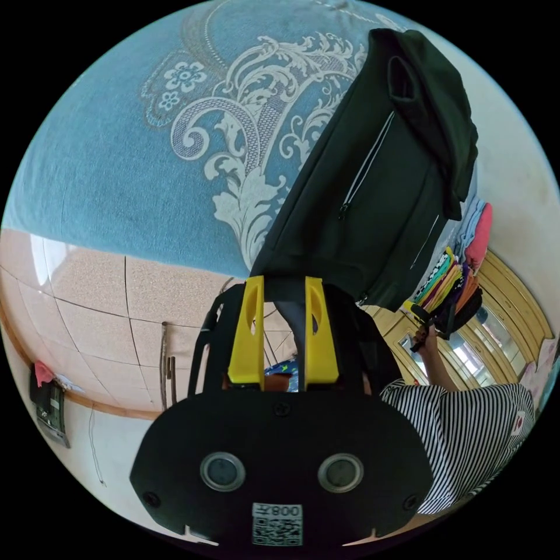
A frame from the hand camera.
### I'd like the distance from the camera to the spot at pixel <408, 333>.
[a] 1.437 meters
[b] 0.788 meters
[a] 1.437 meters

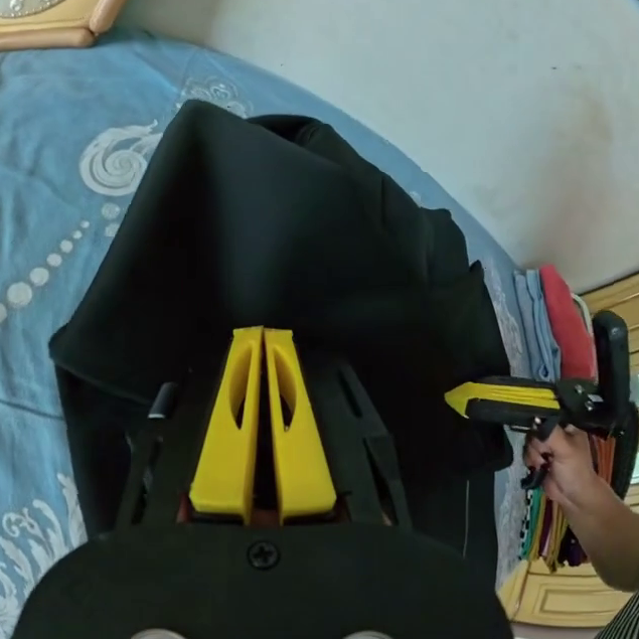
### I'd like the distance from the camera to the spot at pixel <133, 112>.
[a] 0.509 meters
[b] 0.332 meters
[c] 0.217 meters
[c] 0.217 meters

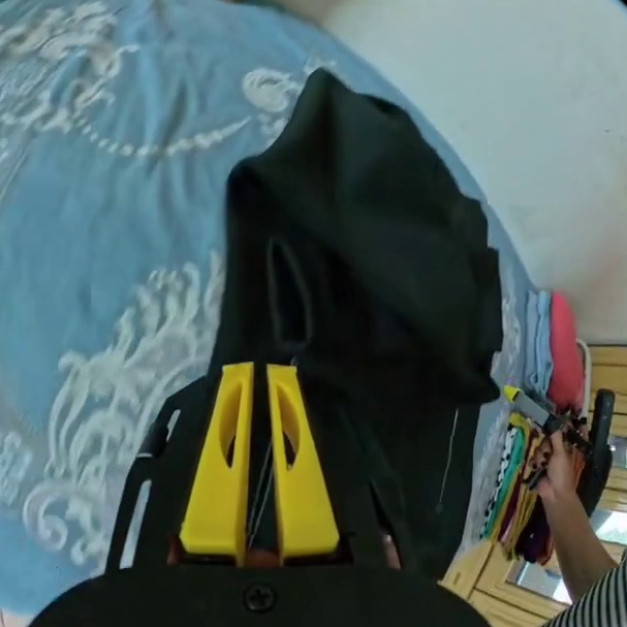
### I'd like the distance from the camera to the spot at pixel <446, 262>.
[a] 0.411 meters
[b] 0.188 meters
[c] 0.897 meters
[a] 0.411 meters

